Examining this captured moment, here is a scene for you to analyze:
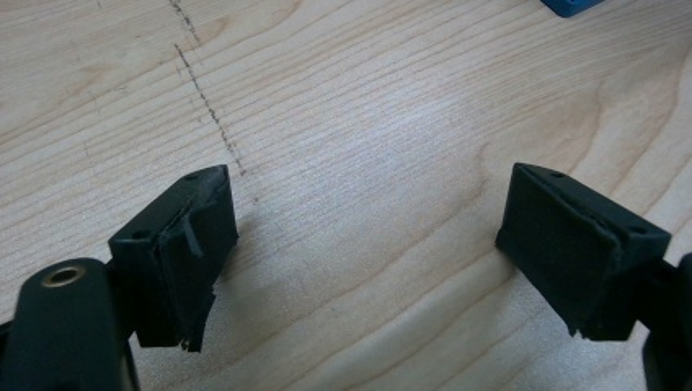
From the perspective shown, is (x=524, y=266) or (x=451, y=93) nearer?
(x=524, y=266)

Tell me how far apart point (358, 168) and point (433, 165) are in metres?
0.025

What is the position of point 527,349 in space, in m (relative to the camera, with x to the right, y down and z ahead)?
(0.049, 0.041, 0.094)

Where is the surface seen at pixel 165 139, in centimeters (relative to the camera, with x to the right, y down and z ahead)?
(-6.1, -1.9, 11.9)

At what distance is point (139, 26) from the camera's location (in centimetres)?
14.0

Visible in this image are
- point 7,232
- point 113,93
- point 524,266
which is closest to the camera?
point 524,266

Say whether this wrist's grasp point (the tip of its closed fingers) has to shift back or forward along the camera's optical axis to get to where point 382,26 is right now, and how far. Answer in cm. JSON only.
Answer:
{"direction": "forward", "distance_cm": 3.0}

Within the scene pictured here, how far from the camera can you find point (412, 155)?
118mm

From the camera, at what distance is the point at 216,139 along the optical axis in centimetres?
12.0

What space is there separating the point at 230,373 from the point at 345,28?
0.127 metres

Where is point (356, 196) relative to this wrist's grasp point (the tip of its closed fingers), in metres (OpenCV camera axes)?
(-0.007, -0.002, 0.000)

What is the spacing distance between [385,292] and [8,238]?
0.368 feet

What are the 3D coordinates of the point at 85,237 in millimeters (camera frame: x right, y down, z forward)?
(-78, 12, 105)

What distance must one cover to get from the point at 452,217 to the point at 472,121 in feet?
0.123

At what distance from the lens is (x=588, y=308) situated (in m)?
0.066

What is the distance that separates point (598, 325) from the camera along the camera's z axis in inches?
2.55

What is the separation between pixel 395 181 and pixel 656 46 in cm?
12.0

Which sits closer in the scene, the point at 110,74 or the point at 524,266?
the point at 524,266

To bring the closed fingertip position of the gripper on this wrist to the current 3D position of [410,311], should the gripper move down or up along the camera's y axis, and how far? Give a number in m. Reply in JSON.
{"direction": "down", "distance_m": 0.030}

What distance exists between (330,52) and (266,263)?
0.274 ft

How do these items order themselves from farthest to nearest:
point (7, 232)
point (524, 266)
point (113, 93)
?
point (113, 93)
point (7, 232)
point (524, 266)

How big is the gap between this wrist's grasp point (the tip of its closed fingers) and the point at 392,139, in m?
0.024

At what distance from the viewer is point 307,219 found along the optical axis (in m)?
0.109

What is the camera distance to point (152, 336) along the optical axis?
67 millimetres

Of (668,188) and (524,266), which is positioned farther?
(668,188)

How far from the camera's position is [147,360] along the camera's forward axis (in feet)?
0.301

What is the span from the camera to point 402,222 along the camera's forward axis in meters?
0.108
